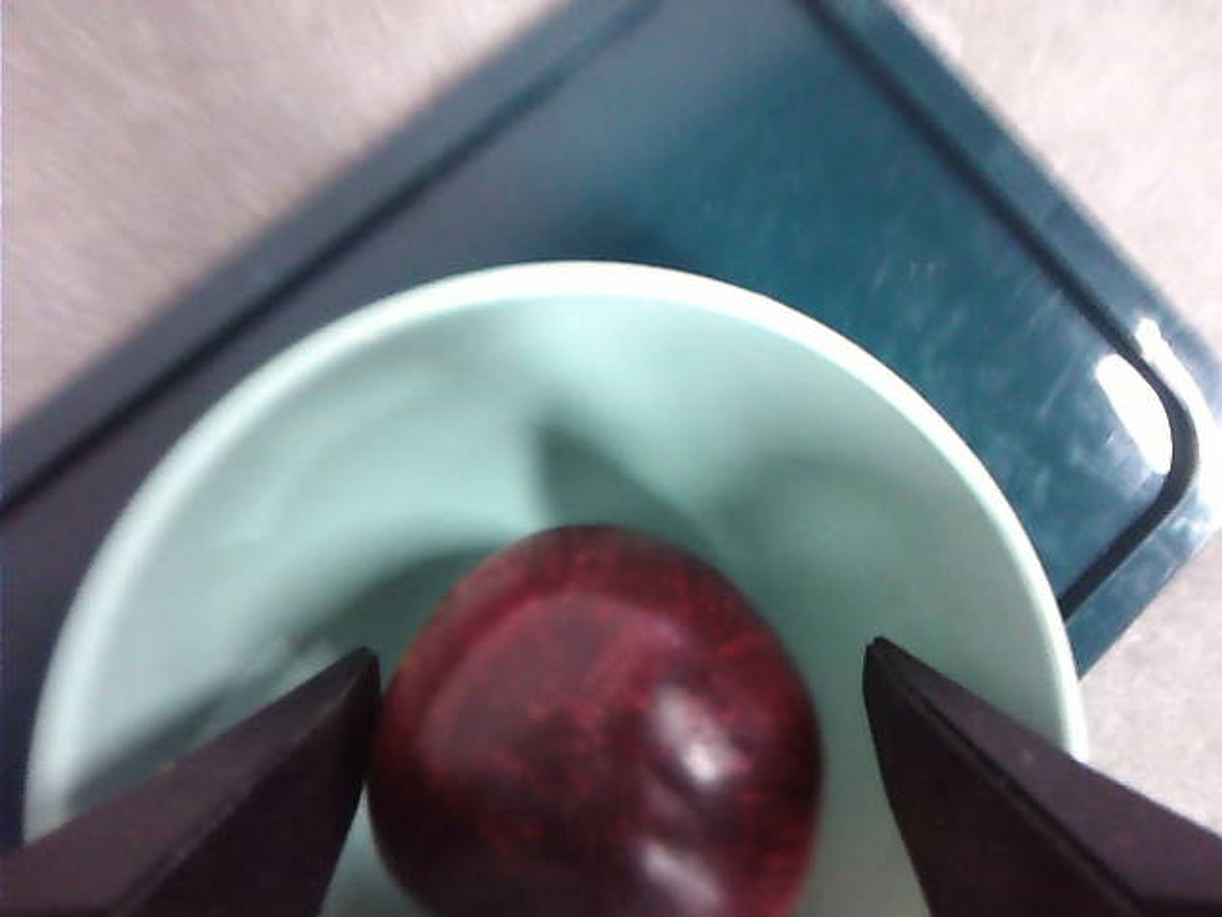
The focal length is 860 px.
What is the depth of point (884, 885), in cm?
12.2
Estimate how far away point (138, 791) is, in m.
0.085
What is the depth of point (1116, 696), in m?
0.175
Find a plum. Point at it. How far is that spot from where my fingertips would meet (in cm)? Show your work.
Where the fingertips would meet: pixel (632, 668), depth ≈ 12.3 cm
Plum: pixel (596, 730), depth ≈ 9.6 cm
Ahead = object depth − fingertip depth = 9.6 − 12.3 = -2.7 cm
Right of the fingertips ≈ -0.4 cm
Down from the fingertips ≈ 0.0 cm
Straight-line distance = √(ahead² + right² + down²) = √((-2.7)² + (-0.4)² + 0.0²) = 2.7 cm
